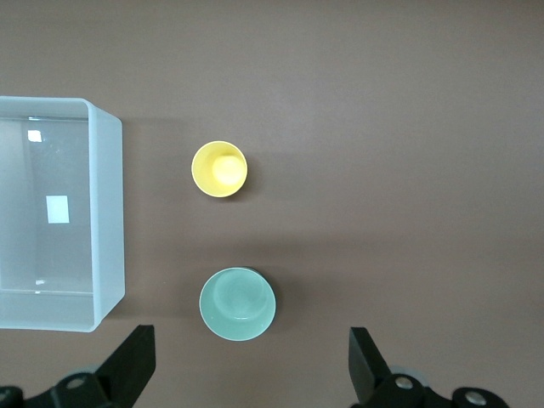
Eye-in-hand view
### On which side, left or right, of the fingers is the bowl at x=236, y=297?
left

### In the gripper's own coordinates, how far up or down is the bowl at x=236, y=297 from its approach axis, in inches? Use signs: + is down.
4.9

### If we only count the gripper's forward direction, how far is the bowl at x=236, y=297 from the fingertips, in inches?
15.2

